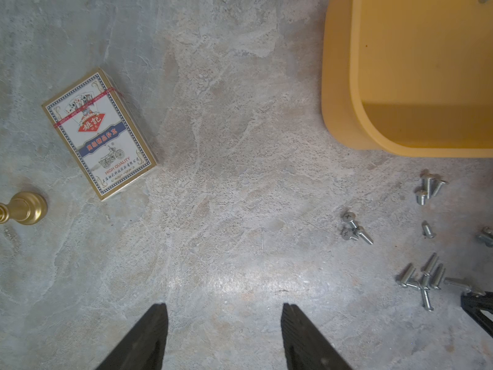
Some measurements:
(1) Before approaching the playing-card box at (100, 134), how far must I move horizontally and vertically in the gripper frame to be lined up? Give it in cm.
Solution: Go 11 centimetres to the left and 5 centimetres up.
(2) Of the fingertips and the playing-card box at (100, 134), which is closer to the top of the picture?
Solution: The playing-card box at (100, 134) is nearer the top of the picture than the fingertips.
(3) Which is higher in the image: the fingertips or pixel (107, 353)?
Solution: The fingertips are higher in the image.
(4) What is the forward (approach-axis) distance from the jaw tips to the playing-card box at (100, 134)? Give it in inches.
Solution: Roughly 4 inches.
